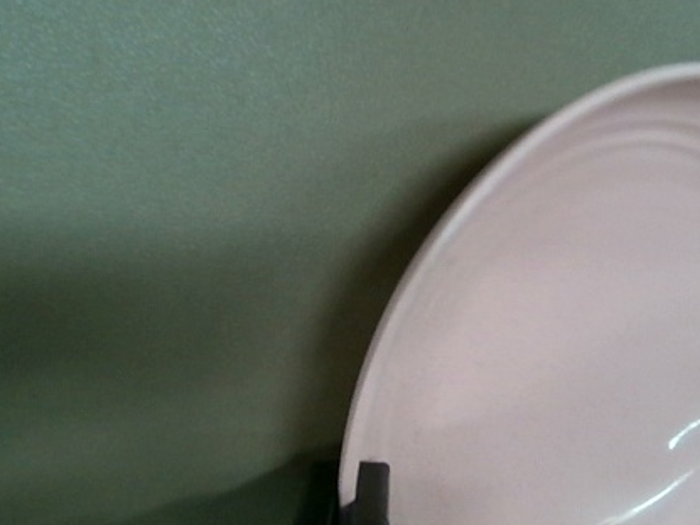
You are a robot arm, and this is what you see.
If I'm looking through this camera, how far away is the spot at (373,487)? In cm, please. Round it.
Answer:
14cm.
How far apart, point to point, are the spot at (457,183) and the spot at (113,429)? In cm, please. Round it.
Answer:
10cm.
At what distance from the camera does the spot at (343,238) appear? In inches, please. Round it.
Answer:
6in.
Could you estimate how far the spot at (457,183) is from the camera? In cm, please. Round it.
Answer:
17cm.
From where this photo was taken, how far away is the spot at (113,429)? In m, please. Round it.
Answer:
0.14m.
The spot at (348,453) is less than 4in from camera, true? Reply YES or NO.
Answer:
NO.
